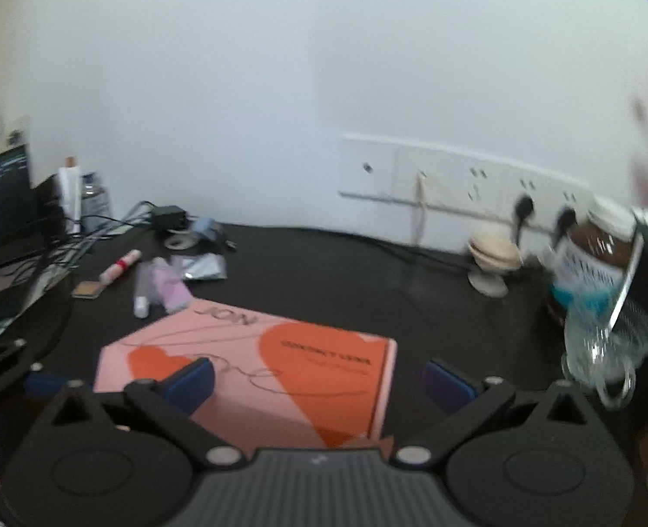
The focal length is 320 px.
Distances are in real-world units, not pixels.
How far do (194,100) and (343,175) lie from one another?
299mm

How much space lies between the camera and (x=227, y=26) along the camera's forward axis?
1.338 ft

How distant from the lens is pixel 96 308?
1.116 ft

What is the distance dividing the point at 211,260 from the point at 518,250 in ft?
1.49

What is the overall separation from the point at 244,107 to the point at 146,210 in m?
0.32

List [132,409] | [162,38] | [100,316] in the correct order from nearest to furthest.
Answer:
[132,409] < [100,316] < [162,38]

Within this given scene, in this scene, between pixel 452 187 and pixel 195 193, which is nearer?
pixel 452 187

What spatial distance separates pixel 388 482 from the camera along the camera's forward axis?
45 millimetres

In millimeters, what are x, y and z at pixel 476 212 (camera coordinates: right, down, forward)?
(237, -81, 459)

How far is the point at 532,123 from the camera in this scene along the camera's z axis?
0.38 meters

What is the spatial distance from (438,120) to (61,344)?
0.58 metres

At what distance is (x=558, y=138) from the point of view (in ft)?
1.22

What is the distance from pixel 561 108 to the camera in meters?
0.35

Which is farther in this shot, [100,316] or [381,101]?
[381,101]

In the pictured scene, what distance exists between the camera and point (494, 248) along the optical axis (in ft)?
1.40

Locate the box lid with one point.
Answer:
(272, 358)

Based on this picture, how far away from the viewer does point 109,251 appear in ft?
1.53

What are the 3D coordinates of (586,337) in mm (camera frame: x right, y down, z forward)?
(271, 70, 243)
